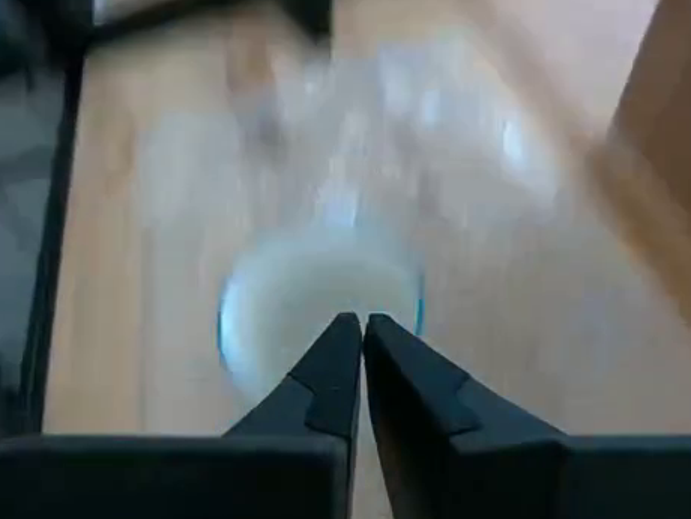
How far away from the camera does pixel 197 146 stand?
37.4cm

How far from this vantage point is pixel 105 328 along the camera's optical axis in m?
0.309

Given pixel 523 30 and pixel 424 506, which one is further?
pixel 523 30

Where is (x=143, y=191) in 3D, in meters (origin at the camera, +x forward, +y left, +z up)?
(0.361, 0.152, 0.051)

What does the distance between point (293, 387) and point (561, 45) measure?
1.294 ft

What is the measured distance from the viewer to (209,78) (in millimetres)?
409

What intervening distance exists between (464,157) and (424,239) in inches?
2.82

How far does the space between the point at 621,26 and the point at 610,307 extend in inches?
9.42

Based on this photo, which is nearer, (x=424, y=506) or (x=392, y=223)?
(x=424, y=506)

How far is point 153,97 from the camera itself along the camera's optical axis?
1.340 ft

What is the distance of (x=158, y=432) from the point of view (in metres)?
0.271

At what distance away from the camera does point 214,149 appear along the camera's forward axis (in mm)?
370

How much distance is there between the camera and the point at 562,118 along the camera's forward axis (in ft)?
1.118

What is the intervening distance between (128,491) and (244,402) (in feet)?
0.823

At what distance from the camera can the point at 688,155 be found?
0.288m

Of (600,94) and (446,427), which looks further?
(600,94)

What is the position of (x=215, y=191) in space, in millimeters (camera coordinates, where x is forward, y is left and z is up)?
(351, 94, 49)

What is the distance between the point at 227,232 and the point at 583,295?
0.225 metres

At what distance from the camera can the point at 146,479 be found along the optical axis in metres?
0.034

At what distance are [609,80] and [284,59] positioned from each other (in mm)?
250

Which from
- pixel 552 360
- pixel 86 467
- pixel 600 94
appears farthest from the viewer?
pixel 600 94

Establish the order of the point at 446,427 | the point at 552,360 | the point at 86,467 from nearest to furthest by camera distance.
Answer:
the point at 86,467 < the point at 446,427 < the point at 552,360

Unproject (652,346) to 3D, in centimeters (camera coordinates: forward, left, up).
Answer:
(25.9, -16.1, -4.6)
